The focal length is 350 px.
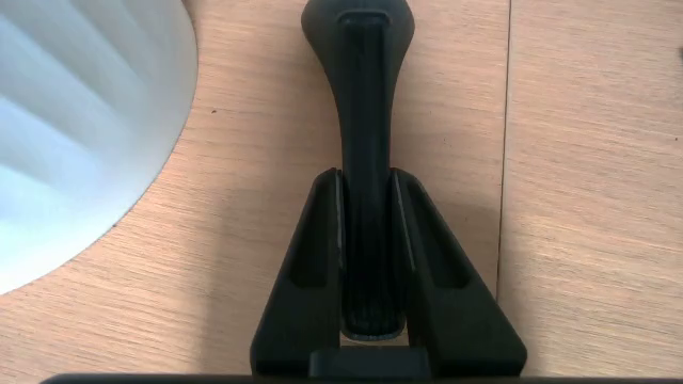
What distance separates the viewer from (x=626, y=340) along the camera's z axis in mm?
130

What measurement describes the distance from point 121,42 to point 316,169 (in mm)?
89

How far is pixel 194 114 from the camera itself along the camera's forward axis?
0.164 m

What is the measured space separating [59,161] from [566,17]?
0.218 meters

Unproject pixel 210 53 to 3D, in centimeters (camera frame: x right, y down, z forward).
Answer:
(-6.1, -6.5, 16.6)

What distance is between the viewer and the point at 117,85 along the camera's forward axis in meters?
0.133

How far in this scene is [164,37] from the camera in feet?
0.490

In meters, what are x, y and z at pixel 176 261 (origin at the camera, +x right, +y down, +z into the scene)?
(-0.068, 0.030, 0.145)

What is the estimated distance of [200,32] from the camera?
169 millimetres

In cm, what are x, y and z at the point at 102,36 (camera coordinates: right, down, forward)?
(-8.4, -5.4, 12.3)

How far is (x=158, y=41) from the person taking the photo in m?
0.146

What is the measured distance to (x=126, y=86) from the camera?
5.36 inches

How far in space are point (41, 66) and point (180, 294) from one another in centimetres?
9.2

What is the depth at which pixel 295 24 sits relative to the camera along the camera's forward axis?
166mm

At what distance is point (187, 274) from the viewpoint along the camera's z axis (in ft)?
0.471
